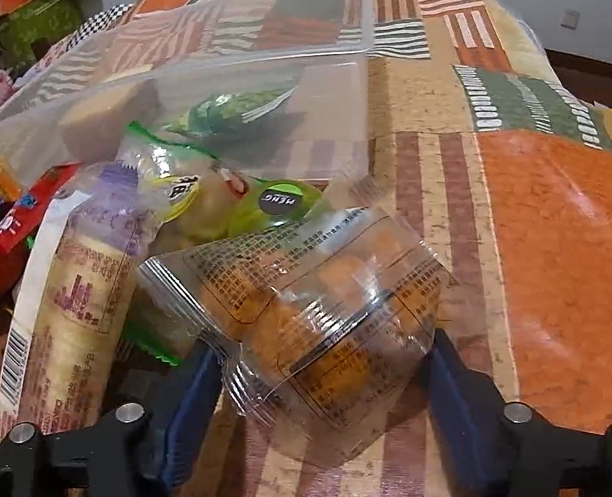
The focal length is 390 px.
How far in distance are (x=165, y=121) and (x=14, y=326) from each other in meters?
0.116

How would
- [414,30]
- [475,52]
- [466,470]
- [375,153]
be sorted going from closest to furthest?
1. [466,470]
2. [375,153]
3. [475,52]
4. [414,30]

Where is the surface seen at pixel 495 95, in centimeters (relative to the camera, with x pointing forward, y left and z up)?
(20.7, -11.7, 9.5)

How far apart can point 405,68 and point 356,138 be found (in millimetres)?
128

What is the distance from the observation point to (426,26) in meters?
0.460

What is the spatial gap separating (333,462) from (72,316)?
3.37 inches

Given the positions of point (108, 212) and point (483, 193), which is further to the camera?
point (483, 193)

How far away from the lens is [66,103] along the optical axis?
16.4 centimetres

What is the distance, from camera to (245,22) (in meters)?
0.264

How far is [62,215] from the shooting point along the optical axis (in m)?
0.103

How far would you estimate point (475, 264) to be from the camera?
5.82 inches

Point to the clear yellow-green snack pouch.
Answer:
(232,198)

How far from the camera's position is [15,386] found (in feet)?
0.298

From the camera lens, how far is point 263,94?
15.5 cm

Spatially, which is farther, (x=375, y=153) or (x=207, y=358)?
(x=375, y=153)

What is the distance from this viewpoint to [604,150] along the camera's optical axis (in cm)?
17.6

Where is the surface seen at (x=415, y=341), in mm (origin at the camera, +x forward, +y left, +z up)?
(97, -29, -25)

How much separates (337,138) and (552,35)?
1782 millimetres
